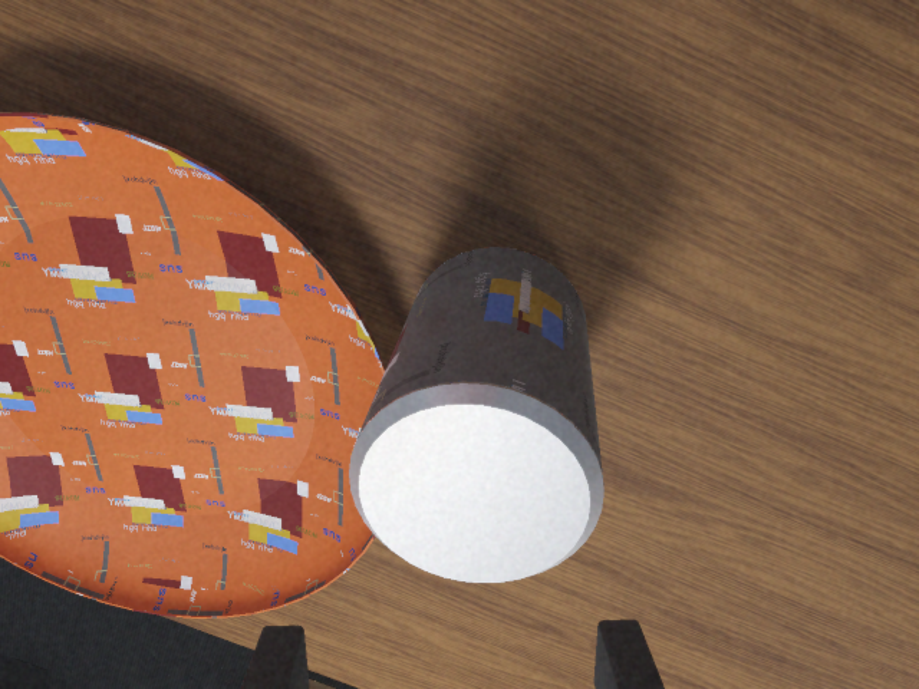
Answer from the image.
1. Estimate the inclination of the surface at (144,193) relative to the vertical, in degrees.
70 deg
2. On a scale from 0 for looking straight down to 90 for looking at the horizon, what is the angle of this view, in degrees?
30 deg
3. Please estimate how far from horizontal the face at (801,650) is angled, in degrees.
0 deg
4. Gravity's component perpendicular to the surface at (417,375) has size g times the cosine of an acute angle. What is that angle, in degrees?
90 deg
